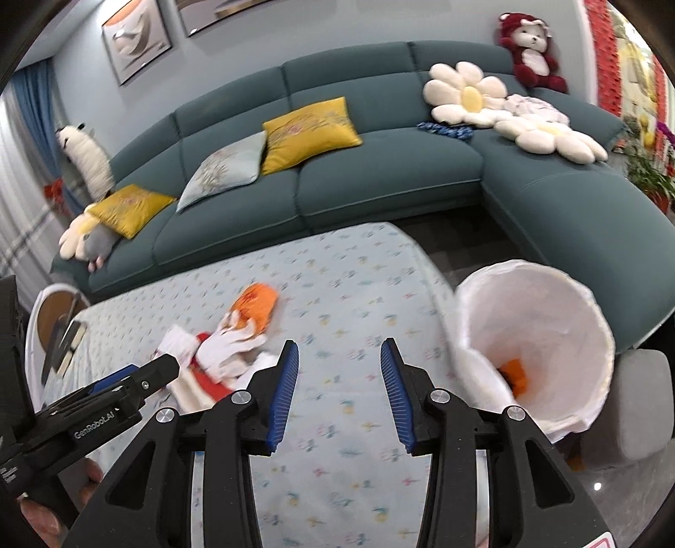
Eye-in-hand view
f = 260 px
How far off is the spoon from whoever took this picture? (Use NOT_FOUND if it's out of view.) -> NOT_FOUND
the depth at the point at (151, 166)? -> The distance between the lens and the point at (151, 166) is 1234 millimeters.
